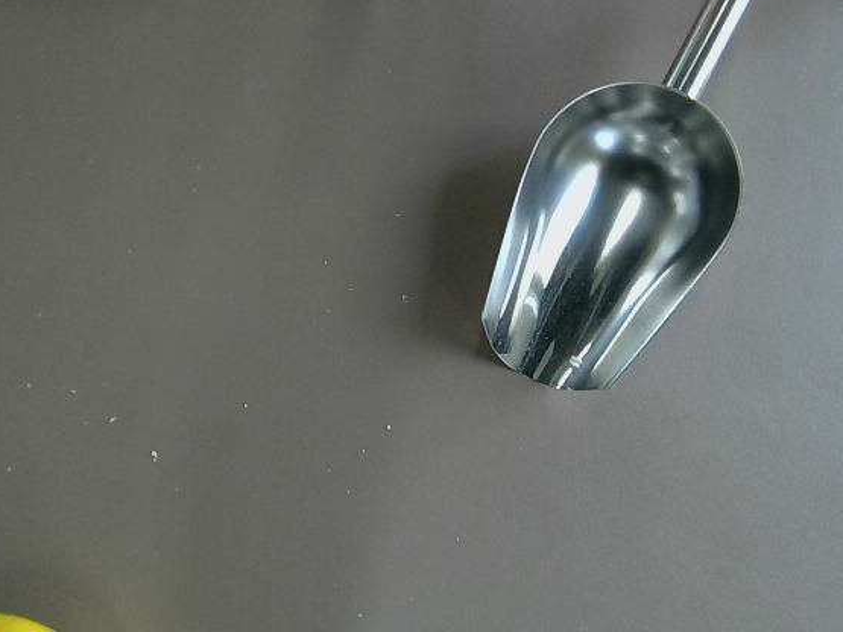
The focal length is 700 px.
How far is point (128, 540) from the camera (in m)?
0.330
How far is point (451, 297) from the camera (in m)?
0.349
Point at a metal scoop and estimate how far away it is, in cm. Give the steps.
Pixel: (626, 205)
Opposite edges: (561, 112), (740, 183)
Size in the image = sqrt((740 - 561)^2 + (183 - 112)^2) = 193 px
Physical size: about 8.6 cm
Distance = focal length * physical size / size in the image = 700 * 8.6 / 193 = 31.2 cm
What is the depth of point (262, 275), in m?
0.350
